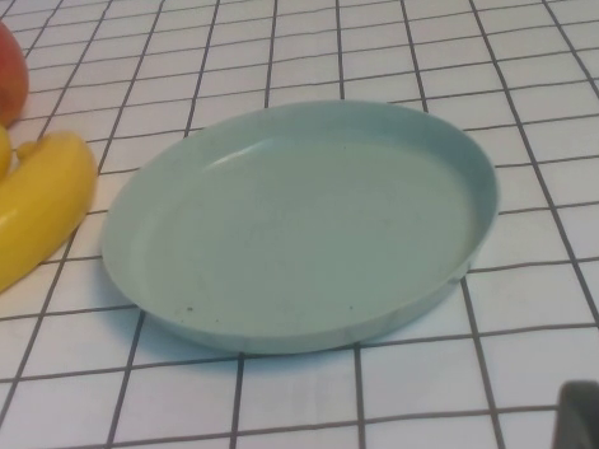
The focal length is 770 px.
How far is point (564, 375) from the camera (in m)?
0.306
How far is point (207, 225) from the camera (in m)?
0.405
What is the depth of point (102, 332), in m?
0.362
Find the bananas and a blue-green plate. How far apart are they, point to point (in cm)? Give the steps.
Bananas: pixel (8, 230), depth ≈ 37.6 cm
Blue-green plate: pixel (302, 223), depth ≈ 39.7 cm
Difference in the image plane ≈ 14.1 cm
Depth difference = 39.7 - 37.6 = 2.1 cm
Straight-line distance = sqrt(difference in the image plane^2 + depth difference^2) = sqrt(14.1^2 + 2.1^2) = 14.3 cm
